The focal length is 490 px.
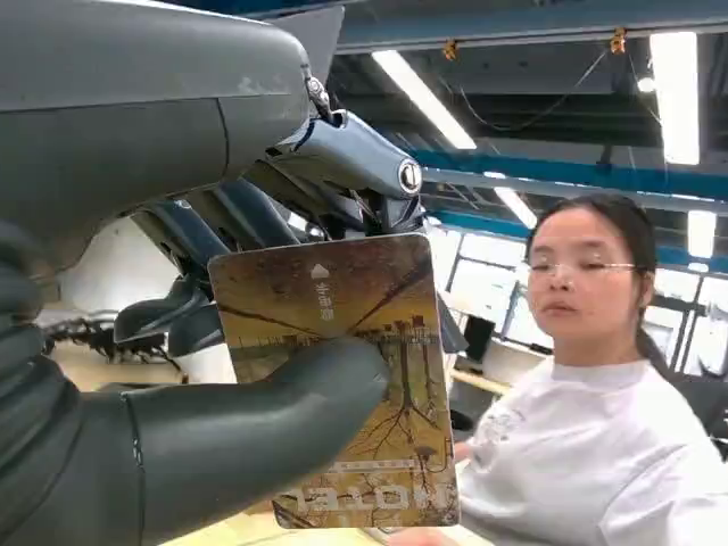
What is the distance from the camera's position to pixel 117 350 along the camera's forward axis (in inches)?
31.37

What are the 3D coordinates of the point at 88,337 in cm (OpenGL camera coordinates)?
(-44.6, -10.4, -79.9)

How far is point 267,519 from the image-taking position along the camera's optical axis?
41.7 cm

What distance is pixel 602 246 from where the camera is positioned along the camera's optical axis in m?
0.64

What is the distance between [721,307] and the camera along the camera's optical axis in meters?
1.46

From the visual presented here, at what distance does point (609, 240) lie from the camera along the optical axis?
25.02 inches

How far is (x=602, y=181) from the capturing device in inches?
116.00

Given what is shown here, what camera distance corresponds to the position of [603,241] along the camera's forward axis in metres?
0.64

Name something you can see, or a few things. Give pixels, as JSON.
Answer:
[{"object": "card", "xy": [411, 393]}]

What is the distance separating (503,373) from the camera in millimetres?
2370
